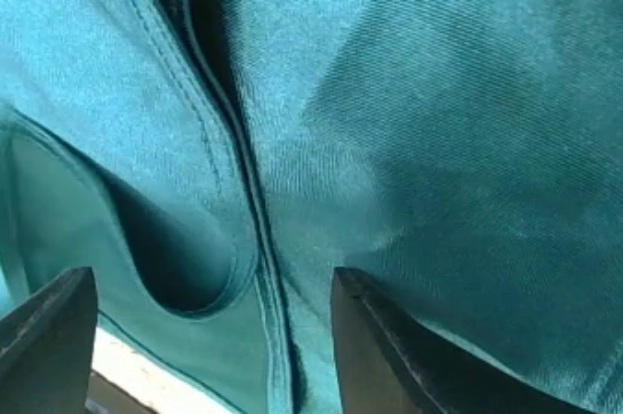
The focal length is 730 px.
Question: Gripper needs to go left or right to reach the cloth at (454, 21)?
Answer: Should be right.

